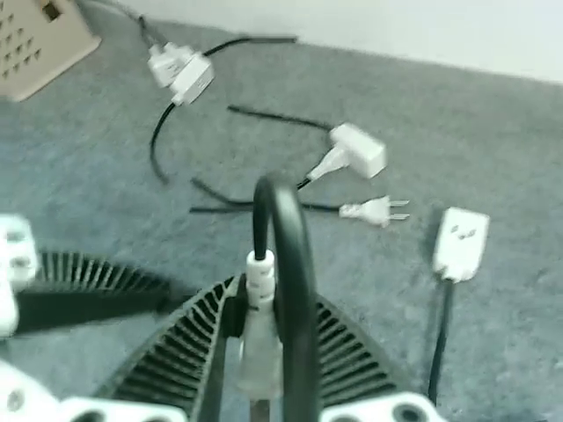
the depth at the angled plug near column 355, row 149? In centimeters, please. Approximately 33 cm.
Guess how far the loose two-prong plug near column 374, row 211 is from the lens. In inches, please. I'd say 12 in.
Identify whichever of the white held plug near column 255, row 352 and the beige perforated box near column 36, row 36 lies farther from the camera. The beige perforated box, by depth.
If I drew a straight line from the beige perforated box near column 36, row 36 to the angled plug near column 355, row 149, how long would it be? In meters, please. Close to 0.42 m.
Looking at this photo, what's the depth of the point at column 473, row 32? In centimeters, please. The depth is 39 cm.
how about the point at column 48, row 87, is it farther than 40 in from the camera no
